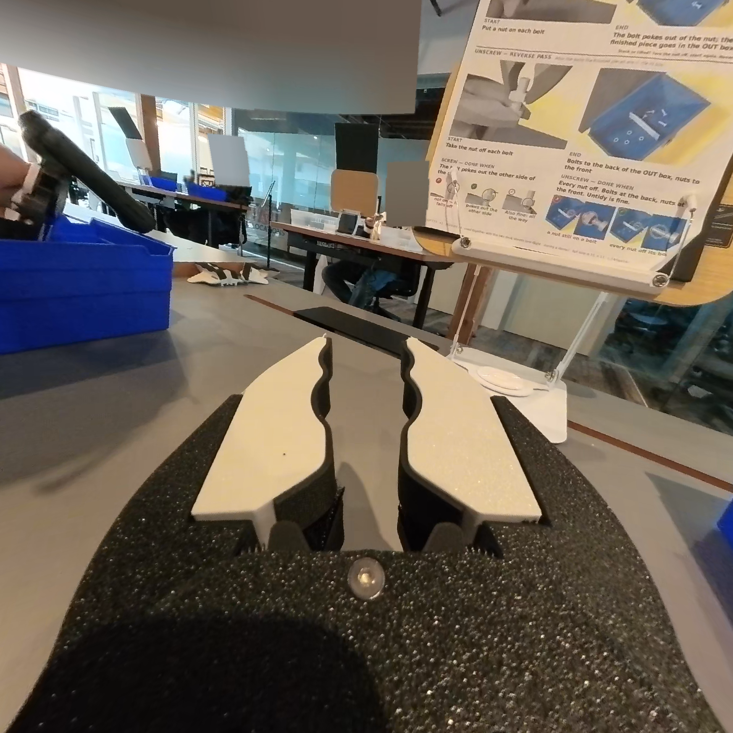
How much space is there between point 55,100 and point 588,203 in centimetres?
734.2

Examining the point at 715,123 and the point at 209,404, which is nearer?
the point at 209,404

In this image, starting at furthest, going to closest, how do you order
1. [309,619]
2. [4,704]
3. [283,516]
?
[4,704] → [283,516] → [309,619]

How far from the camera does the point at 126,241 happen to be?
1.347ft

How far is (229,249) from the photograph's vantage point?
4890 mm

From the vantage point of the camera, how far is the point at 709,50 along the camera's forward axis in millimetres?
292

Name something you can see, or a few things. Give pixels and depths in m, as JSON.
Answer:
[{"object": "white stand", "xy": [561, 266], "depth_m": 0.322}, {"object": "grey table", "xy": [119, 416], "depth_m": 0.235}, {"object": "black strip", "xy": [357, 329], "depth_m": 0.533}, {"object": "blue bin", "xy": [79, 285], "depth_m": 0.297}]

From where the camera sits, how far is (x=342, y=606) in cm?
4.5

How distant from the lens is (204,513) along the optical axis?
62mm

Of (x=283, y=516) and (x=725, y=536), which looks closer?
(x=283, y=516)

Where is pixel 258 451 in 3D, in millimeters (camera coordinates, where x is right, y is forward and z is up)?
(-26, 74, -21)

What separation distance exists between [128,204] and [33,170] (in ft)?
0.245

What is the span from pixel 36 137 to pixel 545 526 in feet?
1.644

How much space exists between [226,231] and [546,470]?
3.876m

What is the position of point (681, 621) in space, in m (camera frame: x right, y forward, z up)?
(0.173, 0.169, -0.140)

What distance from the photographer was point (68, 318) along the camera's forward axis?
304mm

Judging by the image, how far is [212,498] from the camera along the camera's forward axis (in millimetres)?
64

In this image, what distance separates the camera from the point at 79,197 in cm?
327.2
